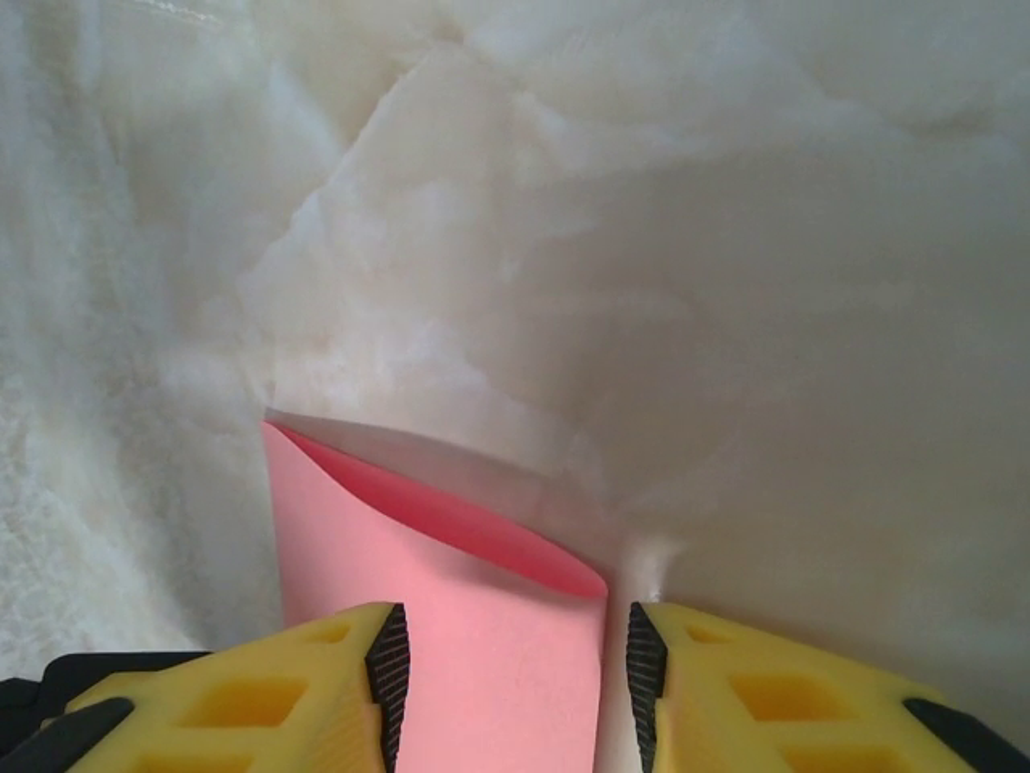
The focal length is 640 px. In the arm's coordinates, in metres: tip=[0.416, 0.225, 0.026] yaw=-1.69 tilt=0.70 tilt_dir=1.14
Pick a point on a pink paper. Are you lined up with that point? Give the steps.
Pink paper: pixel (506, 611)
Going straight down, the gripper lands at: (571, 592)
Offset right in the image ≈ -0.014 m
Offset up in the image ≈ -0.009 m
Image right, in the arm's axes = (cos(yaw), sin(yaw)) = (cos(-1.69), sin(-1.69)) = (-0.119, -0.993)
Image up, in the arm's axes = (-sin(yaw), cos(yaw)) = (0.993, -0.119)
Move = offset right * image right + offset up * image up = -0.014 * (-0.119, -0.993) + (-0.009) * (0.993, -0.119) = (-0.007, 0.015) m
Goal = tip + move = (0.416, 0.225) + (-0.007, 0.015) = (0.409, 0.240) m
Length of the move = sqrt((-0.007)^2 + 0.015^2) = 0.017 m
Lined up (within 0.02 m)? 0.017 < 0.02, so yes
